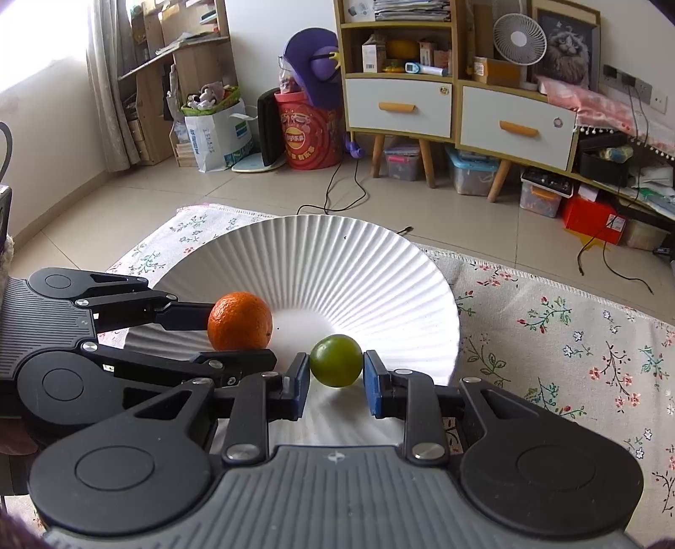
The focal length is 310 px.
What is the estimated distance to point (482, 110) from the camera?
0.73 metres

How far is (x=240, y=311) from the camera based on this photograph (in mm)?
167

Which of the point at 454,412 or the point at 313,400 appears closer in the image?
the point at 454,412

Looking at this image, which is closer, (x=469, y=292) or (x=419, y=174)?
(x=469, y=292)

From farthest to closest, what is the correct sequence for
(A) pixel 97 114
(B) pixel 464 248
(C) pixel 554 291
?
(A) pixel 97 114, (B) pixel 464 248, (C) pixel 554 291

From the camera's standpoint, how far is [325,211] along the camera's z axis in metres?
0.96

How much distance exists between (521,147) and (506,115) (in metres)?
0.11

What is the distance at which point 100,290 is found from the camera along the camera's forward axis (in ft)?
0.47

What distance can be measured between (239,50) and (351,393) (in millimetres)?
1688

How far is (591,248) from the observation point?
2.353ft

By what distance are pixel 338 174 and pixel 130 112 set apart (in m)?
1.54

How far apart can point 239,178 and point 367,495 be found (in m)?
1.37

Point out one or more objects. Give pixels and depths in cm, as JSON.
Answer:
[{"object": "green lime", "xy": [336, 360], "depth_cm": 13.3}, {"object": "white ribbed plate", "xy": [337, 262], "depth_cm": 22.7}, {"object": "red bucket", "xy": [310, 135], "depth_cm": 111.9}, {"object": "flowered tablecloth", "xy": [569, 338], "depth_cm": 18.0}]

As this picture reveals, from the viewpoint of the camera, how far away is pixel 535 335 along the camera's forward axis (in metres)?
0.19

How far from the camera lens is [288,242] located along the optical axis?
0.24 meters

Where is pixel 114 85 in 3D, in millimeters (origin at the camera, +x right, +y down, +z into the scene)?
(-1374, -1255, 1283)

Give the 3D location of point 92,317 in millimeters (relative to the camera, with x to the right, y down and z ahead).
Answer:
(-115, 15, 116)

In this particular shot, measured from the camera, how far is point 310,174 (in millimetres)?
1178
